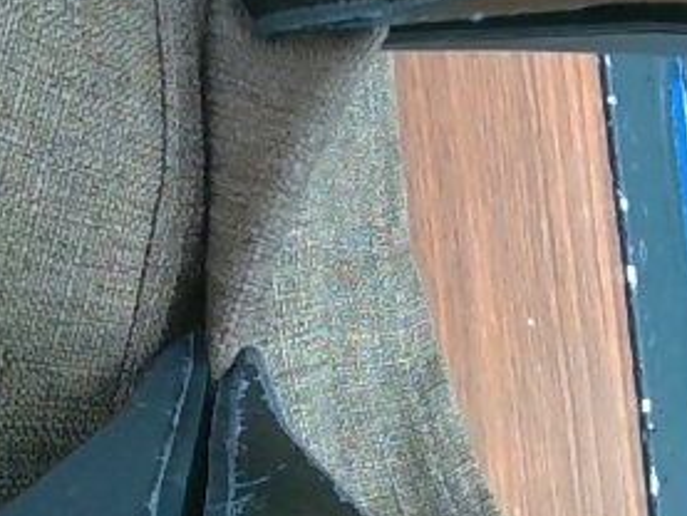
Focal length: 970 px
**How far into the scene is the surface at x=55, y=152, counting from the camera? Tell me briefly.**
Measured from the camera, the surface at x=55, y=152 is 12.6 centimeters away.

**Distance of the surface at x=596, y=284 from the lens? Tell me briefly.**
The distance from the camera to the surface at x=596, y=284 is 30.2 centimeters.

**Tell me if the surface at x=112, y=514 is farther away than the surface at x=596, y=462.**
no

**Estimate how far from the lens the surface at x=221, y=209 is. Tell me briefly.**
The estimated depth of the surface at x=221, y=209 from the camera is 14.8 centimeters.

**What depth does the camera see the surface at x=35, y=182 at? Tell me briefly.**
The surface at x=35, y=182 appears at a camera distance of 12.3 centimeters.

